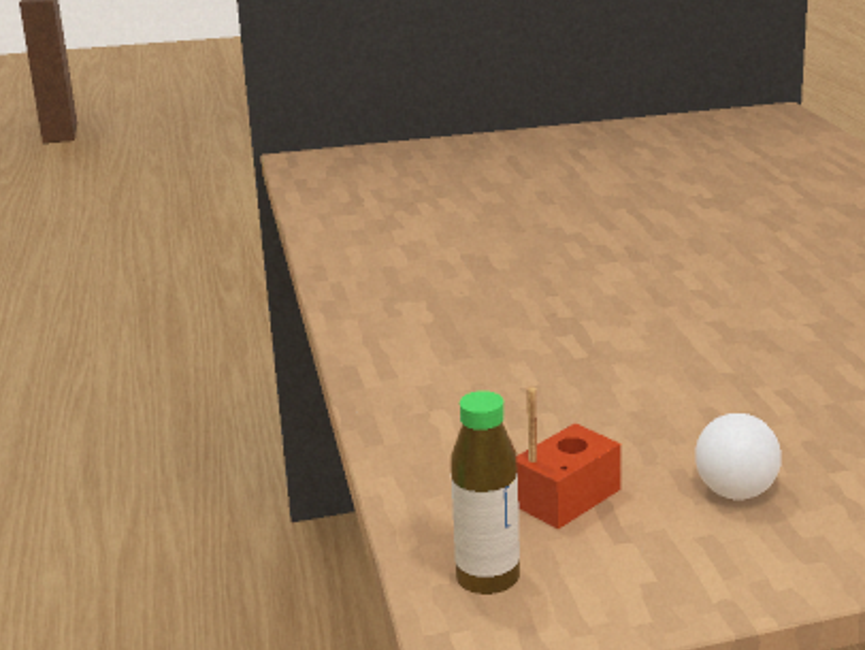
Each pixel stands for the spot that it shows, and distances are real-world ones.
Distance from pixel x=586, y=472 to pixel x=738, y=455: 11.6 centimeters
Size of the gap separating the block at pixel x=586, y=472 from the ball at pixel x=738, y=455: 5.8 centimeters
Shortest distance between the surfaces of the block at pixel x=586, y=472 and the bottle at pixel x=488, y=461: 5.1 centimeters
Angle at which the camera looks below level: 26°
